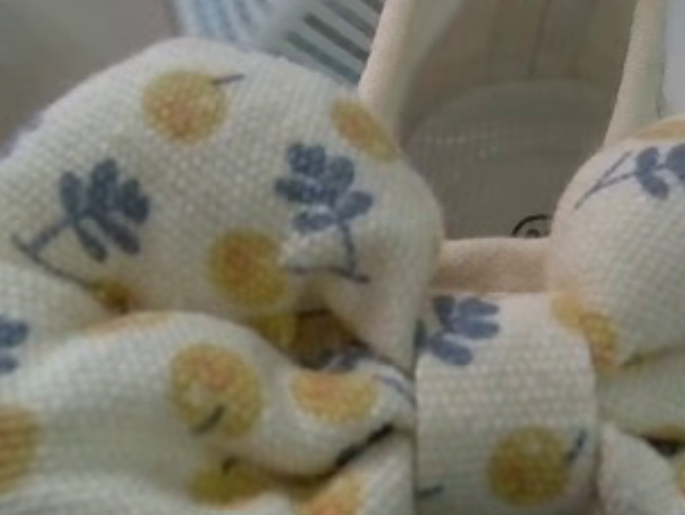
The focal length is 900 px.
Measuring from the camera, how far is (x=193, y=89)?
57 mm

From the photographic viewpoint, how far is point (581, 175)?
62 mm

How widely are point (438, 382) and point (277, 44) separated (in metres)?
0.484

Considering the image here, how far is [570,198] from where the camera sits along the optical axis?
0.061 metres

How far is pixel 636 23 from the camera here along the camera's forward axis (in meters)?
0.107

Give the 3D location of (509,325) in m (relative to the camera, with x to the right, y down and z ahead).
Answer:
(0.011, 0.004, 0.056)

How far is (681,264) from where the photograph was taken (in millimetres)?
54

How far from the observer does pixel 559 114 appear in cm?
12.9

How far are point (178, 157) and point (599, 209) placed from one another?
0.027 meters

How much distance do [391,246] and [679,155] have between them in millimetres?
20

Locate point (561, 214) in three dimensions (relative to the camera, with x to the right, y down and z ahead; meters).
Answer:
(0.015, -0.003, 0.062)

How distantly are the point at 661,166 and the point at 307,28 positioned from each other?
0.482 metres

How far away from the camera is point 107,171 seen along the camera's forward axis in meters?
0.057

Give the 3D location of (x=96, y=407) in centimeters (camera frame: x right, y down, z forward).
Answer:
(-1.4, 0.9, 5.3)

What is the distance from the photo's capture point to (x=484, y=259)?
2.60 inches

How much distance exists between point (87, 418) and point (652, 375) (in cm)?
3.5

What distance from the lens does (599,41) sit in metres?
0.128
